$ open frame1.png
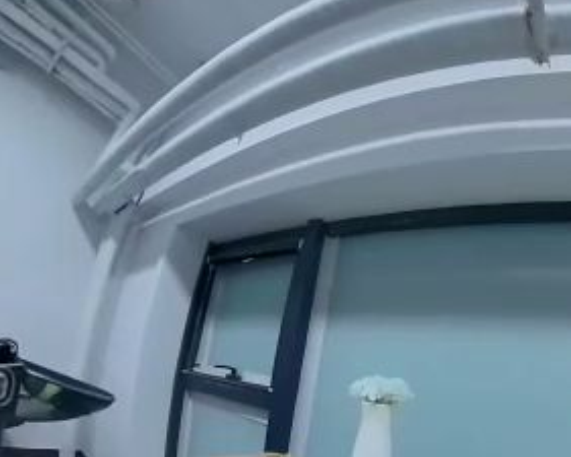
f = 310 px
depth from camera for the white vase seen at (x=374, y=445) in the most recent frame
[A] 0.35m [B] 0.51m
B
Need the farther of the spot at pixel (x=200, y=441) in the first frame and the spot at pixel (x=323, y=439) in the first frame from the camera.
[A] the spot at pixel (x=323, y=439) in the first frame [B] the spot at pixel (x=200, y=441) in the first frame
B
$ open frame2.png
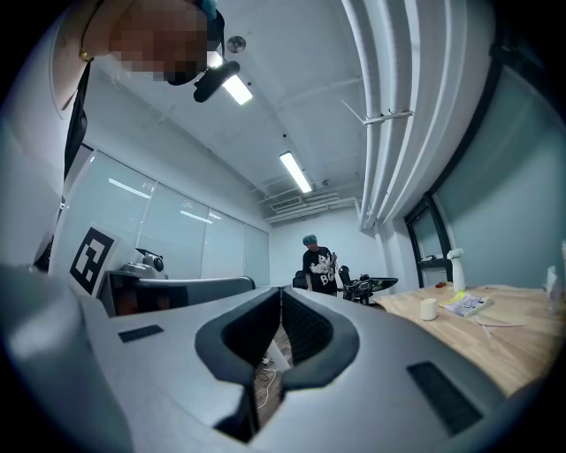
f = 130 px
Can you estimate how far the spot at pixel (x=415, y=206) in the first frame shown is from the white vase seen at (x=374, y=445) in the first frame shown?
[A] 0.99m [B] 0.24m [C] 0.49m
A
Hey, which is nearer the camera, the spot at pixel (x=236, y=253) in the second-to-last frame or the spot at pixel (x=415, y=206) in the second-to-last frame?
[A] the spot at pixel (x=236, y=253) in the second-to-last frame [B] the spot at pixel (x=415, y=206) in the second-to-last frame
B
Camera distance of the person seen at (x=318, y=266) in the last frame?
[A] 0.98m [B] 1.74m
B
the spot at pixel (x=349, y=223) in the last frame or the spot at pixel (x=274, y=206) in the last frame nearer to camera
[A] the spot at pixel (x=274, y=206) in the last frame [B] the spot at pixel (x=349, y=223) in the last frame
B
